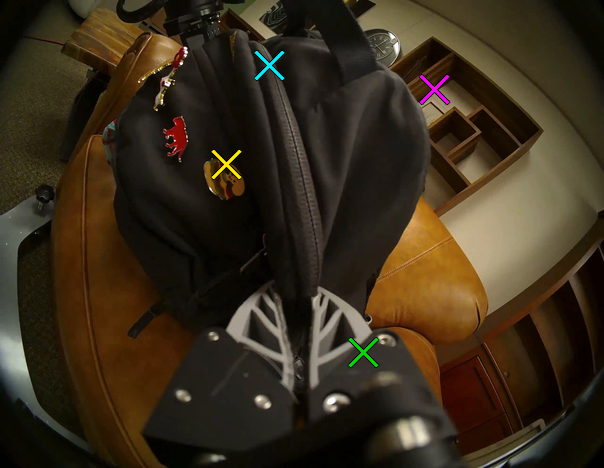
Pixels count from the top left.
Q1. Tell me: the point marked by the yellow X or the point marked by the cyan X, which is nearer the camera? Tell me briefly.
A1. Looks like the point marked by the cyan X.

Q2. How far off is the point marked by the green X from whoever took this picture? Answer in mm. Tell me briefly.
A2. 67 mm.

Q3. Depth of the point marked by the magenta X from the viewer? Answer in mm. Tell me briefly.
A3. About 1672 mm.

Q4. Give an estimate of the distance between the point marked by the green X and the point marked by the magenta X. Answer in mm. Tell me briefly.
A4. roughly 2269 mm

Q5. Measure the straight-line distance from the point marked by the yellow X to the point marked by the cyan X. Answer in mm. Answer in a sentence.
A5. It comes to 55 mm.

